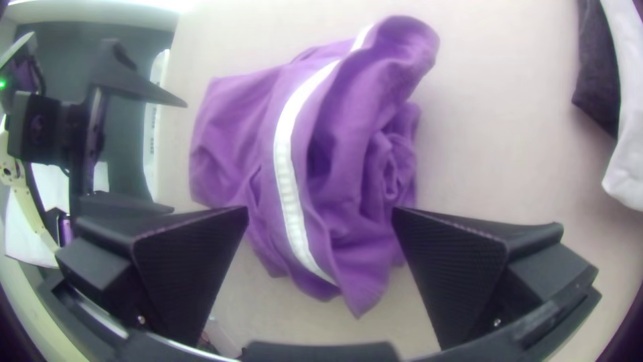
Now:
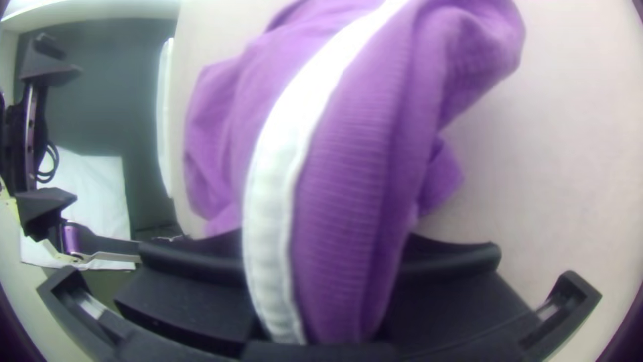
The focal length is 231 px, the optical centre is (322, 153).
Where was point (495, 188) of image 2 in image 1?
[426, 155]
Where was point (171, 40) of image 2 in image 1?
[167, 51]
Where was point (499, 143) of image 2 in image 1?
[426, 125]
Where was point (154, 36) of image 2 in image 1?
[147, 45]
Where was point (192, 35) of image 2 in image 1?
[193, 48]
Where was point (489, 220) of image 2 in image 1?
[425, 177]
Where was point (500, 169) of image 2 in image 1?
[428, 142]
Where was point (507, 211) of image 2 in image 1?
[437, 169]
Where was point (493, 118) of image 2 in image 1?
[422, 110]
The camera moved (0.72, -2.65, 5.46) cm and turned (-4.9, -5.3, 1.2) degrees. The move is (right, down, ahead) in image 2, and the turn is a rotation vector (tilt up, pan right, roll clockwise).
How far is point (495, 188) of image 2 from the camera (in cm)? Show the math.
In image 1: (426, 155)
Lens distortion: too large to triangulate
Depth: about 7.4 cm
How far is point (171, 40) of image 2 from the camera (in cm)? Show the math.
In image 1: (167, 51)
Lens distortion: too large to triangulate
Depth: about 55.4 cm
